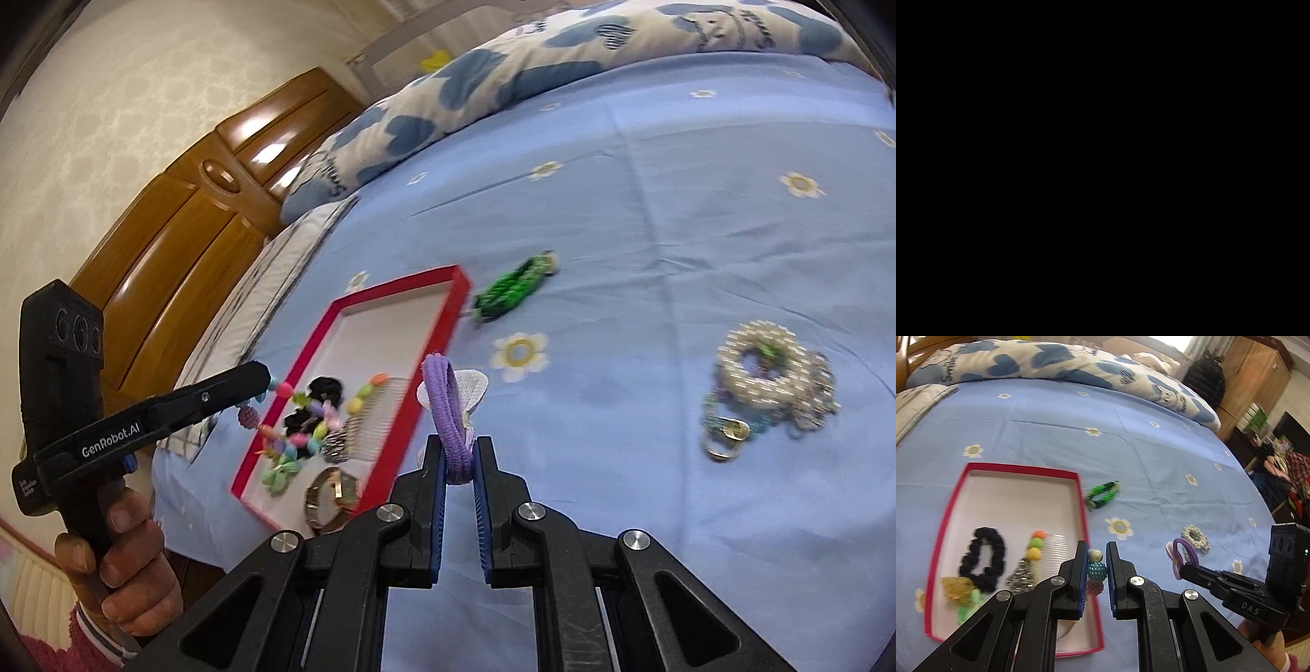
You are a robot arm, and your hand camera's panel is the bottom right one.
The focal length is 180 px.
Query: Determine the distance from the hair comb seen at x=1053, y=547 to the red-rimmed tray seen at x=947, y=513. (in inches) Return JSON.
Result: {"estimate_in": 6.7}
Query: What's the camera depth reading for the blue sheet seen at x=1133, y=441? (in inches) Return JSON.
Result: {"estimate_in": 20.2}
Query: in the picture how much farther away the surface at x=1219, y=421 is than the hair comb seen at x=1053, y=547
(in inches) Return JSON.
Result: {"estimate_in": 33.1}
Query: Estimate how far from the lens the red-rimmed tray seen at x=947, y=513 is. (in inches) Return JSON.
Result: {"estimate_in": 7.2}
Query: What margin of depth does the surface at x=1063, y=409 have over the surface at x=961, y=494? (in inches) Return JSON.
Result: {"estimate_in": 11.0}
